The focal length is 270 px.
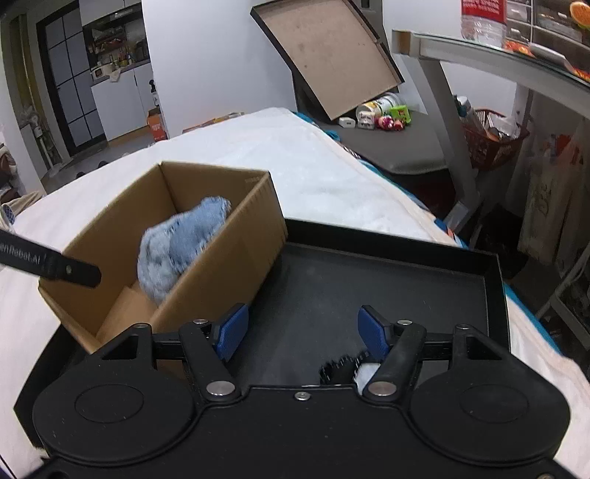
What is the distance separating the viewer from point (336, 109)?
2.225 ft

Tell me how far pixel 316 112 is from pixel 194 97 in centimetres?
105.9

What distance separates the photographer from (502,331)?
0.175 meters

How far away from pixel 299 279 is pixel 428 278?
0.428ft

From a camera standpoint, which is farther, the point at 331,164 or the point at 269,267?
the point at 331,164

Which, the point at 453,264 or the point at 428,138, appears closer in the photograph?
the point at 453,264

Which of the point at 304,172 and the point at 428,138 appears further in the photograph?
the point at 428,138

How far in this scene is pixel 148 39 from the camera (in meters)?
1.023

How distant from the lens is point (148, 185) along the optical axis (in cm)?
27.0

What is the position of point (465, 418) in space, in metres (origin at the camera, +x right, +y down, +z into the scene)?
(0.034, 0.037, 0.040)

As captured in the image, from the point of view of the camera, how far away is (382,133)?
63.7cm

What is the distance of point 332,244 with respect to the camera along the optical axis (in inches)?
11.32

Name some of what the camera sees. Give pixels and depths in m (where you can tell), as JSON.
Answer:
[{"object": "box", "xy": [221, 265], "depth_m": 0.184}, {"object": "glass-topped table", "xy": [479, 52]}, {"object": "red basket", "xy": [490, 136]}, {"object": "blue plush", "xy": [177, 250], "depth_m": 0.187}, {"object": "bare tray floor", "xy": [368, 280], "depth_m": 0.260}]

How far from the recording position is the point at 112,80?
1.800m

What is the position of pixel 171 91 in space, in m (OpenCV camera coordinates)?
(-0.743, -0.853, 1.274)

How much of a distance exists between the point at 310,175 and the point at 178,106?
53.59 inches

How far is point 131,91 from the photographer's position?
197.3 centimetres

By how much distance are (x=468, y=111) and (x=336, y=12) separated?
58.0cm
